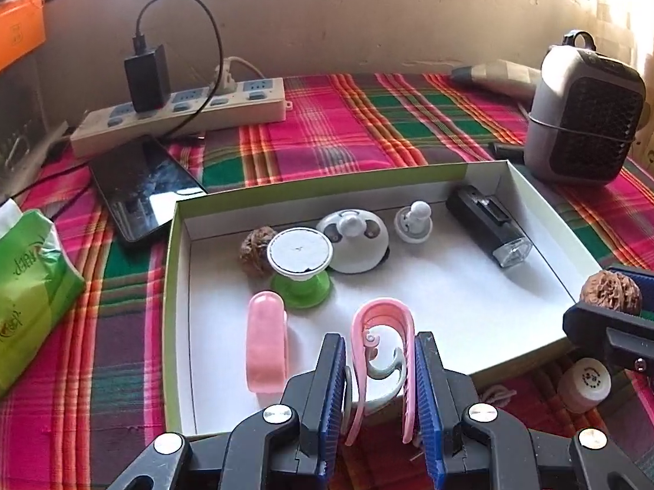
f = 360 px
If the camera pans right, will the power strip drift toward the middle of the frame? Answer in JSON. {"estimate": "no"}
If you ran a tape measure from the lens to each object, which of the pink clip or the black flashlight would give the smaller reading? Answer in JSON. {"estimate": "the pink clip"}
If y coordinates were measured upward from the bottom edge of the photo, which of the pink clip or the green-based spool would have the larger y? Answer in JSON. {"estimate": "the green-based spool"}
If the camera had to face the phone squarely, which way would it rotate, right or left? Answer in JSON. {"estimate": "left"}
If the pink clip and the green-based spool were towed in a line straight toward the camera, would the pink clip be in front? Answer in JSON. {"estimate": "yes"}
